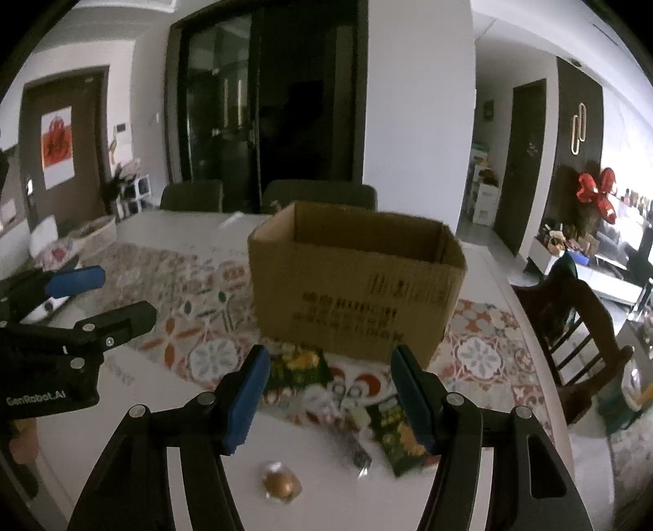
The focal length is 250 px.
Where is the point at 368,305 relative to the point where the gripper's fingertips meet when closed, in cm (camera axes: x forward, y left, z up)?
(12.9, -3.8, 1.2)

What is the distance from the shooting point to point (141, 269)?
49.2 centimetres

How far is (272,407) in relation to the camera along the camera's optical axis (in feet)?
0.823

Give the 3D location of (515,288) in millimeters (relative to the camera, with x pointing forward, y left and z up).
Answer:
(525, -479, -19)

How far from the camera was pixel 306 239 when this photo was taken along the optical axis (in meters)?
0.397

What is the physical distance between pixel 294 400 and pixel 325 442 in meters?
0.063

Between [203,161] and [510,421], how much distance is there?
2.149 metres

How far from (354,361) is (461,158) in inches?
52.15

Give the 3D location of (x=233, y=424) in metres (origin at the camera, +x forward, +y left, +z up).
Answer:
(0.065, 0.030, -0.045)

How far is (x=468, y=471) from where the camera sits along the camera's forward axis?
0.043m

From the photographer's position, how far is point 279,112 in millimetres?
1361

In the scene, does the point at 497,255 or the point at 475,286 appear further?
the point at 497,255

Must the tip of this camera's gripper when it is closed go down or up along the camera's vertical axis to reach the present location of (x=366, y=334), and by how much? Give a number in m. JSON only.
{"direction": "down", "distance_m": 0.024}

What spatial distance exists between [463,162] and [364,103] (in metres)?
0.633

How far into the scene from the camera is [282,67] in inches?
46.07

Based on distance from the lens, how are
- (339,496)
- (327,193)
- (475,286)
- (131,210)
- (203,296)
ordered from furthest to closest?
(131,210)
(327,193)
(475,286)
(203,296)
(339,496)

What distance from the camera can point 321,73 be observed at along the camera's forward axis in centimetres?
118.5

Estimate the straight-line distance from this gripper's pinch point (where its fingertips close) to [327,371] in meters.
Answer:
0.181

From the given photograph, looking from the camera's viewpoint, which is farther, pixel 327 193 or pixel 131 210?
pixel 131 210

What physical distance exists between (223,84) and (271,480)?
6.724 ft

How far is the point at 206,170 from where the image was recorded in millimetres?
1678

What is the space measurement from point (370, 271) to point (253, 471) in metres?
0.229

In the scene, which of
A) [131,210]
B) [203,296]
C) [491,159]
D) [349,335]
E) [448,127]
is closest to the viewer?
[349,335]

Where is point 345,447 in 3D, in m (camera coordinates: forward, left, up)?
(0.213, -0.015, -0.167)

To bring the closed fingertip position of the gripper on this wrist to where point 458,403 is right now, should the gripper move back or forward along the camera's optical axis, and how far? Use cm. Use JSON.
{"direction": "back", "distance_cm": 6.0}

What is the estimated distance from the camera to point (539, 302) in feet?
1.645
